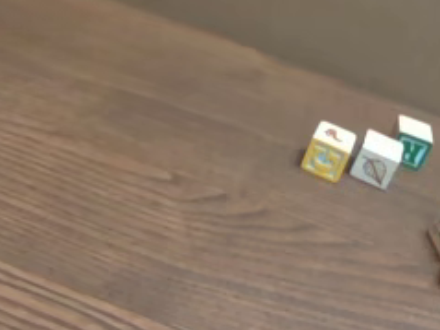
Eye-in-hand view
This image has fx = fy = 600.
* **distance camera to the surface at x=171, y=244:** 35.8 cm
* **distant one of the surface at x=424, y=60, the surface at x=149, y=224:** The surface at x=424, y=60
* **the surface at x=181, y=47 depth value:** 58.1 cm
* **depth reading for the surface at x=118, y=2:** 62.3 cm
